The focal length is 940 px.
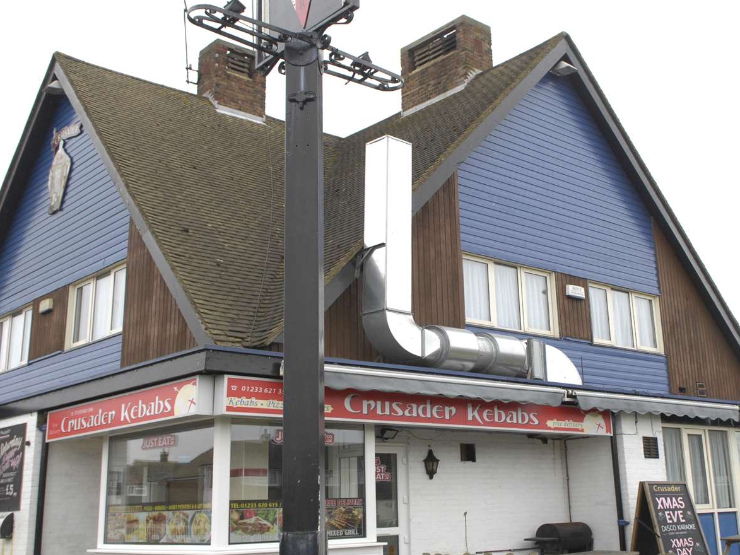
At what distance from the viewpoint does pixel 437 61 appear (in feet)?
63.3

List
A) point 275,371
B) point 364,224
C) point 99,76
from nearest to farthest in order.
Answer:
point 275,371 < point 364,224 < point 99,76

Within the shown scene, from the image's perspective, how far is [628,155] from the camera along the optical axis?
57.5 feet

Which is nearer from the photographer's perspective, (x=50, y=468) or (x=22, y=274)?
(x=50, y=468)

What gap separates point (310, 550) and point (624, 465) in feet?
28.8

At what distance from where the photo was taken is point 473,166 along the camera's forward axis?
15.0 m

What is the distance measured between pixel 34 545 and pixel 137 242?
428cm

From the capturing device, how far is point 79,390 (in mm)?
12298

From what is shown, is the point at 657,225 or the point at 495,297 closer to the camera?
the point at 495,297

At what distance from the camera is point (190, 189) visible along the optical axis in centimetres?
1466

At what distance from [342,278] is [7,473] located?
5.77 m

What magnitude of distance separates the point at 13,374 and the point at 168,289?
18.7ft

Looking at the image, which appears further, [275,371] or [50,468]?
[50,468]

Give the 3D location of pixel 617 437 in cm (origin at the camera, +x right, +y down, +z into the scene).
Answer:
(368, 239, 1368)

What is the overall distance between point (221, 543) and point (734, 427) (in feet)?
32.2

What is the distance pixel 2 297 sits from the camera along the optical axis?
18.2 meters

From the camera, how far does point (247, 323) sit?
11.8m

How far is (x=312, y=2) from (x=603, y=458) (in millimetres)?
9137

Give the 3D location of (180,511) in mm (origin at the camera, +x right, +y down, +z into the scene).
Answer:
(-2100, 2612, 10692)

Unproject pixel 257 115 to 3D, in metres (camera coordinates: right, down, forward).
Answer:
(-2.37, -3.44, 20.14)

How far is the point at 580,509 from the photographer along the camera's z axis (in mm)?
13959

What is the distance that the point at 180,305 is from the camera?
11850 mm

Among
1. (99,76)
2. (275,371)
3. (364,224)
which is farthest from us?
(99,76)
